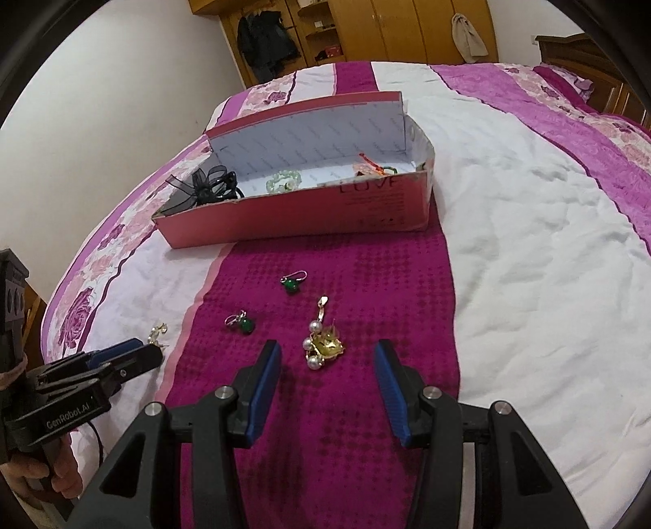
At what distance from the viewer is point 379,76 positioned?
788mm

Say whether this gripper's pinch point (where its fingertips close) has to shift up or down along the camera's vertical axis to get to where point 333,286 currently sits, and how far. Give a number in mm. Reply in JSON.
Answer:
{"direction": "up", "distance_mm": 34}

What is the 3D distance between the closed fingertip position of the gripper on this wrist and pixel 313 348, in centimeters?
0.8

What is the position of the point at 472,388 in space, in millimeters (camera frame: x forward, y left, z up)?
(95, -69, -50)

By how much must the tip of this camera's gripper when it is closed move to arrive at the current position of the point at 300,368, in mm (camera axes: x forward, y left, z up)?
(-3, 15, -9)

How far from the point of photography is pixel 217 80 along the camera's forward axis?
74.64 inches

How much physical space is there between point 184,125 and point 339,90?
1690mm

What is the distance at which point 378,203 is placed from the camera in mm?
164

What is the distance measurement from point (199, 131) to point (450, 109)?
232.5 centimetres

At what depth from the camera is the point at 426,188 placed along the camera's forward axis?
154 mm

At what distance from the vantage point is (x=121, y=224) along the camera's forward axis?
1.324 ft

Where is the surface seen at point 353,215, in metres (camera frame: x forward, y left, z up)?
(0.175, -0.020, 0.048)

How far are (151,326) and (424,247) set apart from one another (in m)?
0.226

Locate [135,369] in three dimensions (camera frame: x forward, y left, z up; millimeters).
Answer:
(125, 130, -59)

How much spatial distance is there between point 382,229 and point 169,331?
0.184m

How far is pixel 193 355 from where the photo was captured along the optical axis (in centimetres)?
14.8

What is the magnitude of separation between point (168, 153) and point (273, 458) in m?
2.245

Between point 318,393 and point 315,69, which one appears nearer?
point 318,393

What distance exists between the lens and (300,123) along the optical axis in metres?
0.263

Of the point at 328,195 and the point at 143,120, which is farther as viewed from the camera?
the point at 143,120

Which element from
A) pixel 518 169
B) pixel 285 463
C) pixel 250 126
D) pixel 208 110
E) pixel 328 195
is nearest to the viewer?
pixel 285 463

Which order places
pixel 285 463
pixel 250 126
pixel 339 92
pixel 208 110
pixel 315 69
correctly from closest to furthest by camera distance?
1. pixel 285 463
2. pixel 250 126
3. pixel 339 92
4. pixel 315 69
5. pixel 208 110

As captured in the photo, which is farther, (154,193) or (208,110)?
(208,110)

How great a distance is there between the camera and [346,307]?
14.5 centimetres

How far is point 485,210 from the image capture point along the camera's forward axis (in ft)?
0.549

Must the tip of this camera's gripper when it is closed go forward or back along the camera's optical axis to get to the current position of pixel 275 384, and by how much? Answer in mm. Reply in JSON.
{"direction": "back", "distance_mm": 28}

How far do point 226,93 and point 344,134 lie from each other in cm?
292.1
